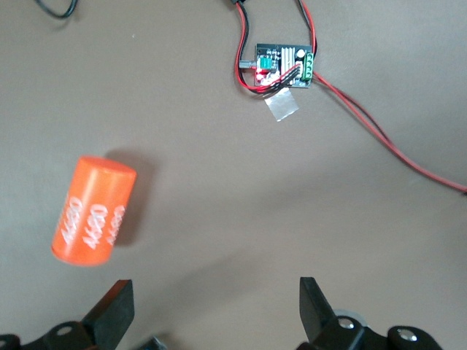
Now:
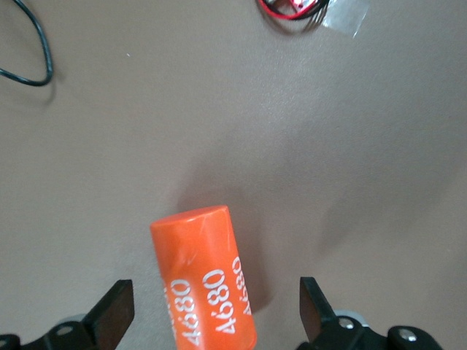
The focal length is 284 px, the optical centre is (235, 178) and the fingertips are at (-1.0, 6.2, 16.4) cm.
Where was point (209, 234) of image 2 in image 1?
[113, 184]
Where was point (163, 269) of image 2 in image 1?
[71, 187]
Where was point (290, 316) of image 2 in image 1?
[142, 264]
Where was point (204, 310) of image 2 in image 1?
[82, 226]
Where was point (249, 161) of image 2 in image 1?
[169, 154]
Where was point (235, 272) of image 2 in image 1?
[116, 216]
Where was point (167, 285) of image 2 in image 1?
[68, 198]
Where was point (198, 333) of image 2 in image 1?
[70, 236]
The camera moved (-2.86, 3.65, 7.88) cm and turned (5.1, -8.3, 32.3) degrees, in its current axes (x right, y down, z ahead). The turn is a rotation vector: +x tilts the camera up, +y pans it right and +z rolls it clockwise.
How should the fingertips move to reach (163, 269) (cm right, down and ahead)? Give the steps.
Match in image 1: (71, 187)
Lens distortion: small, but the shift is too small to rely on once the turn is undone
Depth by eye ≈ 15.0 cm
Right of the camera = (x − centre x) × depth ÷ focal length = (163 − 235) × 15.0 ÷ 284 = -3.8 cm
Down from the camera = (y − centre y) × depth ÷ focal length = (269 − 178) × 15.0 ÷ 284 = 4.8 cm
Offset = (right, down, depth) − fingertips = (-3.8, 4.8, 15.0) − (-1.0, 6.2, 16.4) = (-2.8, -1.4, -1.4) cm
Between the fingers? maybe
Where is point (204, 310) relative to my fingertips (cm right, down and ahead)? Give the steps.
Match in image 1: (82, 226)
Lens distortion: small, but the shift is too small to rely on once the turn is undone
Depth by eye ≈ 14.5 cm
Right of the camera = (x − centre x) × depth ÷ focal length = (204 − 235) × 14.5 ÷ 284 = -1.6 cm
Down from the camera = (y − centre y) × depth ÷ focal length = (310 − 178) × 14.5 ÷ 284 = 6.7 cm
Offset = (right, down, depth) − fingertips = (-1.6, 6.7, 14.5) − (-1.0, 6.2, 16.4) = (-0.6, 0.5, -1.9) cm
Between the fingers? yes
